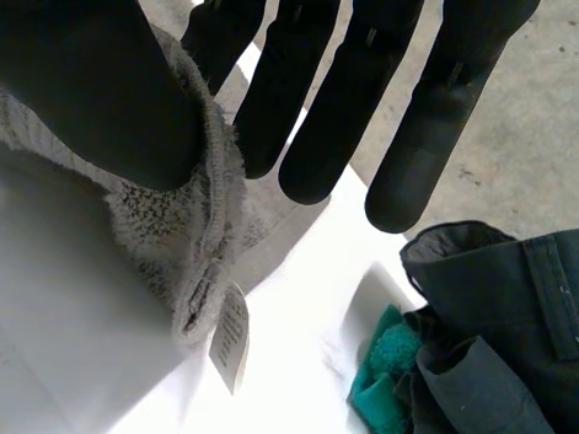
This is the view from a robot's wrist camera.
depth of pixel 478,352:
9 inches.
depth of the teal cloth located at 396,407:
10 inches.
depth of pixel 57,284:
6 inches.
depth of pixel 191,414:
7 inches.
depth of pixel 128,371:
7 inches.
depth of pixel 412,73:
24 inches.
